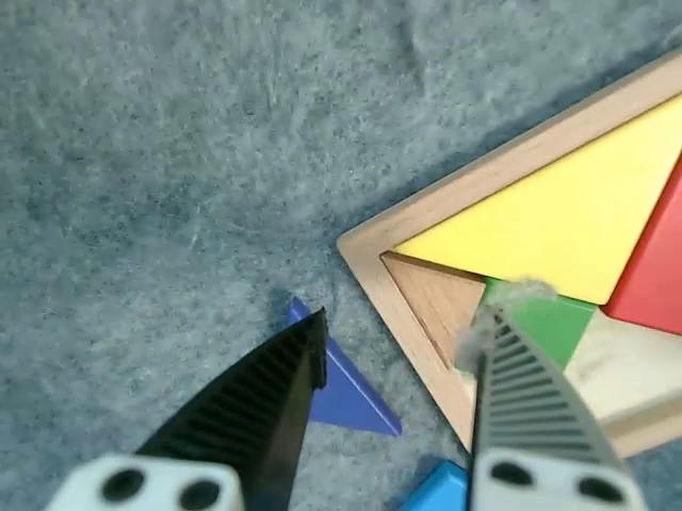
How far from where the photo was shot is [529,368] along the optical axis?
0.10 meters

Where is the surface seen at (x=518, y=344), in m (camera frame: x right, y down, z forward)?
(0.039, 0.019, 0.108)

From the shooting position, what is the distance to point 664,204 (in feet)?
0.46

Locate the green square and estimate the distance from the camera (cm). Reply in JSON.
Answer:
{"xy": [553, 325], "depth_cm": 15.5}

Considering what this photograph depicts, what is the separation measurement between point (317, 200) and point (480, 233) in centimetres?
5.2

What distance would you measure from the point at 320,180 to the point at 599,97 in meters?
0.08

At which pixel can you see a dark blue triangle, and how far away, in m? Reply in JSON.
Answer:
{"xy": [343, 389], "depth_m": 0.171}

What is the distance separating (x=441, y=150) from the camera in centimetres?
14.9

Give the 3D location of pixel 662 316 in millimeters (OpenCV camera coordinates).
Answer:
(101, 19, 152)

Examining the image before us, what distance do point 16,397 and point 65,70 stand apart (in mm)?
131

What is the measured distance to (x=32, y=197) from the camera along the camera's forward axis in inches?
6.40

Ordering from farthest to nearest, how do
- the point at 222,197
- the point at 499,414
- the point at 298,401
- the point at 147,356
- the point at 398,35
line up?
the point at 147,356, the point at 222,197, the point at 398,35, the point at 298,401, the point at 499,414

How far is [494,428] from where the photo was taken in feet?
0.27

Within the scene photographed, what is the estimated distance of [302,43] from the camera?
14.1 centimetres

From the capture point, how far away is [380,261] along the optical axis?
15.3 cm

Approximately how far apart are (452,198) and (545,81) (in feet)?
0.14

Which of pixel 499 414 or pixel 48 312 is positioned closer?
pixel 499 414

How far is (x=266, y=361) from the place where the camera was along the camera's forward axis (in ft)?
0.35

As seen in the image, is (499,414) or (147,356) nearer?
(499,414)
